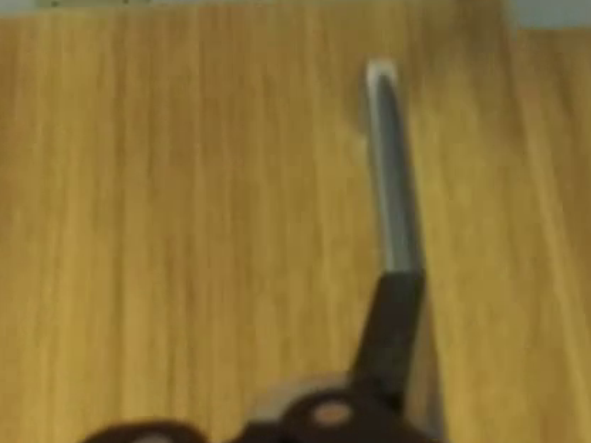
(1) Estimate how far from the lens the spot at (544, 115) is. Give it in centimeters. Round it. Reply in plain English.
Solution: From the viewpoint of this photo, the spot at (544, 115) is 25 centimeters away.
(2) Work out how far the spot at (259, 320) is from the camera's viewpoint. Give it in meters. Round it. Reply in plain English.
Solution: Relative to the camera, the spot at (259, 320) sits at a depth of 0.23 meters.
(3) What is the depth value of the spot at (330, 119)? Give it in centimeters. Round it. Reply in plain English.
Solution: The spot at (330, 119) has a depth from the camera of 25 centimeters.
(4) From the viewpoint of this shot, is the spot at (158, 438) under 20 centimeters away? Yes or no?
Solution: yes
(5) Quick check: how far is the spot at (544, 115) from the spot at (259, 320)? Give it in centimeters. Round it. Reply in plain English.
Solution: The straight-line distance between the spot at (544, 115) and the spot at (259, 320) is 9 centimeters.
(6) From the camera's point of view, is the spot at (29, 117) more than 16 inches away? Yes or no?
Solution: no
